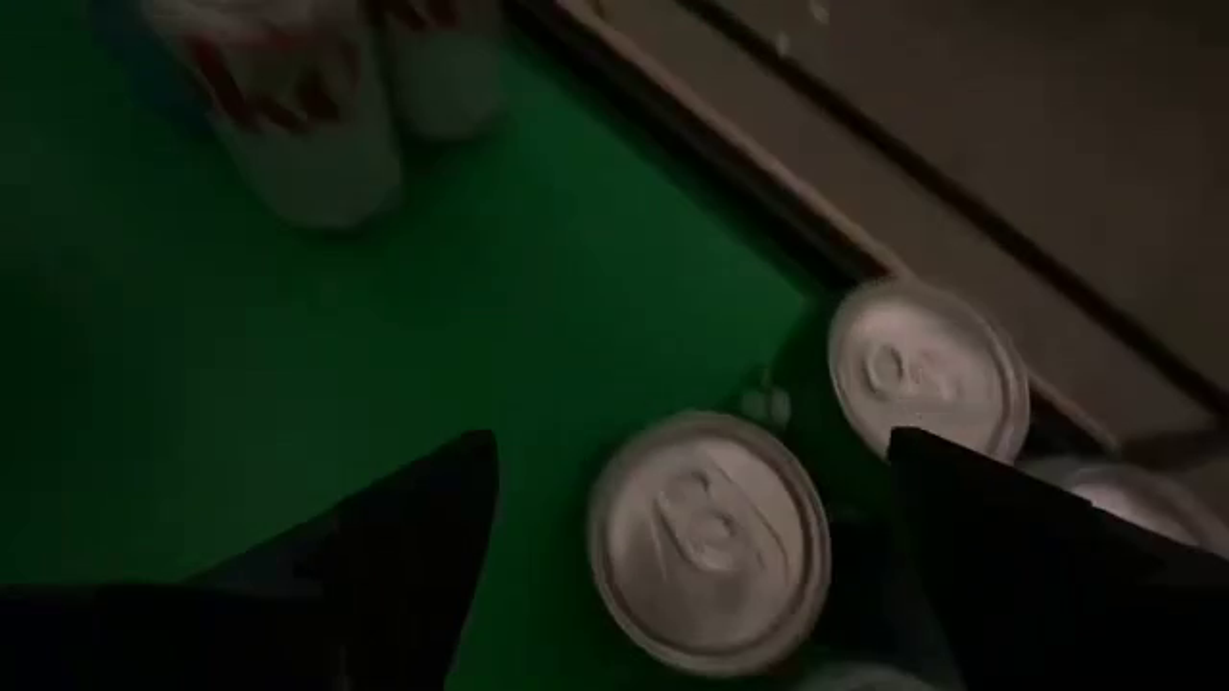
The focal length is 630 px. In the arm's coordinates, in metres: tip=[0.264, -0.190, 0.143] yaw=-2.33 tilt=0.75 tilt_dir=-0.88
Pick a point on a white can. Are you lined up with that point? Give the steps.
White can: pixel (279, 54)
Where the gripper would land if lowered vertically: (653, 484)
Error right in the image ≈ -0.112 m
Error up in the image ≈ 0.132 m
Image right, in the arm's axes = (cos(yaw), sin(yaw)) = (cos(-2.33), sin(-2.33)) = (-0.688, -0.725)
Image up, in the arm's axes = (-sin(yaw), cos(yaw)) = (0.725, -0.688)
Move = error right * image right + error up * image up = -0.112 * (-0.688, -0.725) + 0.132 * (0.725, -0.688) = (0.173, -0.010) m
New position = tip + move = (0.264, -0.190) + (0.173, -0.010) = (0.437, -0.200) m
Distance to move = sqrt(0.173^2 + (-0.010)^2) = 0.173 m
Lined up (within 0.02 m)? 0.173 >= 0.02, so no
